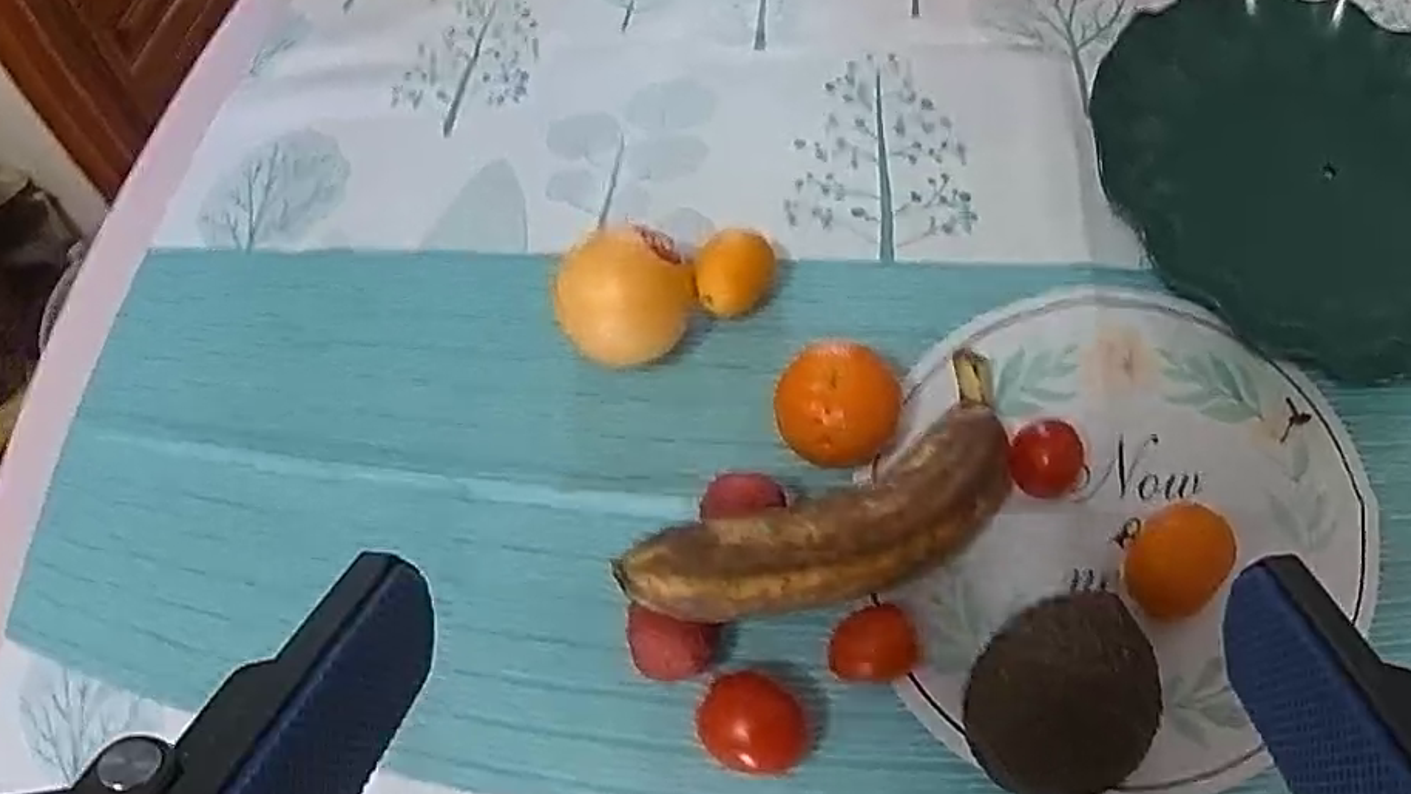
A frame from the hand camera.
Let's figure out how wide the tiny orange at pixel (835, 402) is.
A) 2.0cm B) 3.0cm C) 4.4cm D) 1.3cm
C)
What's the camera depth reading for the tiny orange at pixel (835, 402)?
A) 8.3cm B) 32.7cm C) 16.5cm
B)
